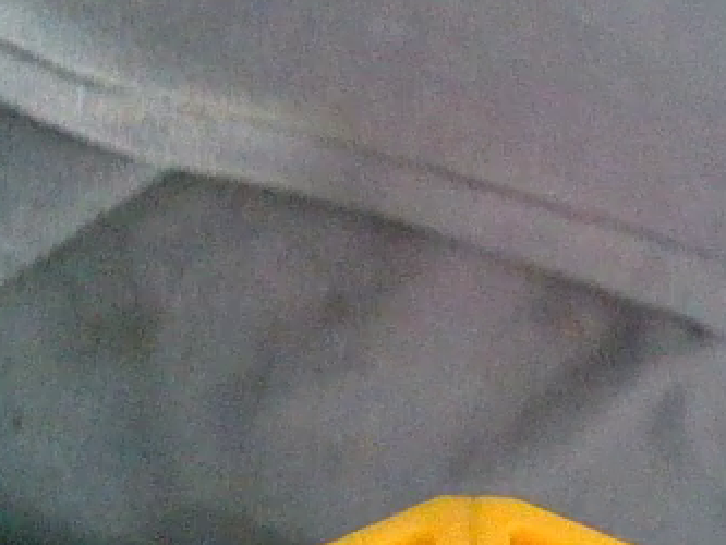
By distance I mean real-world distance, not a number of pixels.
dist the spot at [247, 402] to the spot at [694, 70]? about 95 millimetres
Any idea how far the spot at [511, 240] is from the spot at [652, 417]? about 42 millimetres
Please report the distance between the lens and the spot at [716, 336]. about 151 millimetres
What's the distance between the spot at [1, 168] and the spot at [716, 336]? about 122 millimetres
